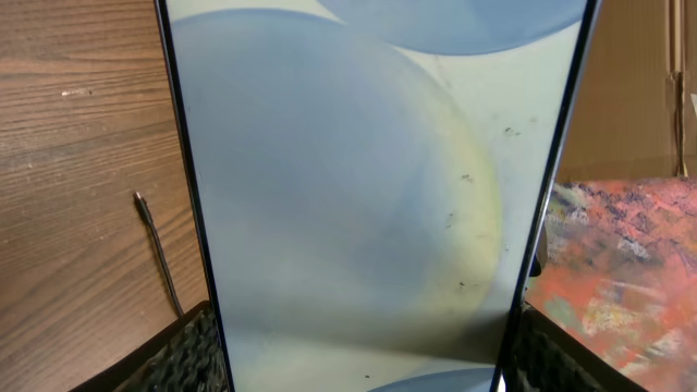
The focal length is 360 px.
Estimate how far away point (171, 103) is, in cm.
37.2
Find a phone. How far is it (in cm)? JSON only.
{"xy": [374, 112], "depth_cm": 6.9}
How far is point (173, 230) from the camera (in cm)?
37.1
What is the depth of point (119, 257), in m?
0.332
